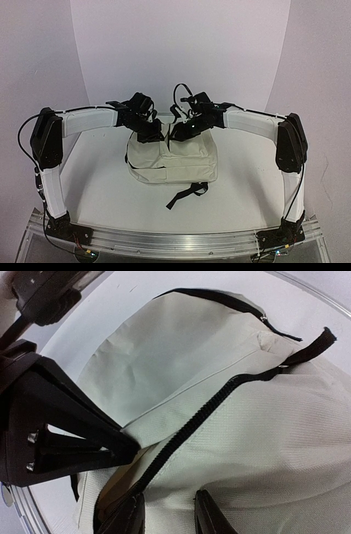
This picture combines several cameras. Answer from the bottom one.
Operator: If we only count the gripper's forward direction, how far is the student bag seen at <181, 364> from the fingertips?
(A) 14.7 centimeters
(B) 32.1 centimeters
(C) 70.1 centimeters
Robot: (A)
